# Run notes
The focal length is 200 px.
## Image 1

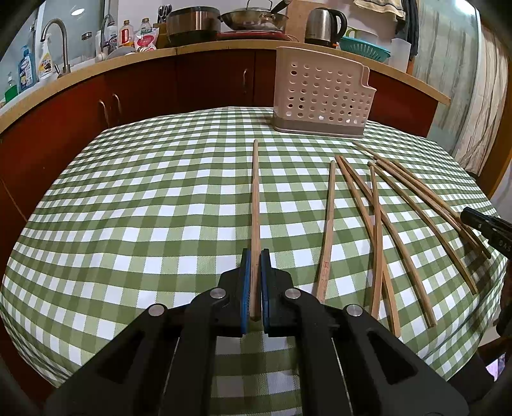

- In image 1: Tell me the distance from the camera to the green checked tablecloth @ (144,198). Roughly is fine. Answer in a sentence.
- The green checked tablecloth @ (144,198) is at a depth of 0.18 metres.
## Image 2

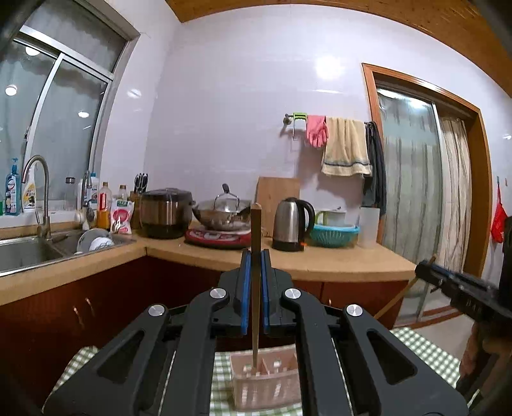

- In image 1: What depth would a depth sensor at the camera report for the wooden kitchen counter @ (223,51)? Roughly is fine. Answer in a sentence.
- Judging by eye, the wooden kitchen counter @ (223,51) is 0.57 metres from the camera.
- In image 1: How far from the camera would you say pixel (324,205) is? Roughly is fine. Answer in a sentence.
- Pixel (324,205) is at a depth of 0.19 metres.
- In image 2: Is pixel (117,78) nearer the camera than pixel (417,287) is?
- yes
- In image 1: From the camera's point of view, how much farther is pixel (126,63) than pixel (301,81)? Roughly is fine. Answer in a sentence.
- Taking pixel (301,81) as the reference, pixel (126,63) is farther away by 0.15 metres.
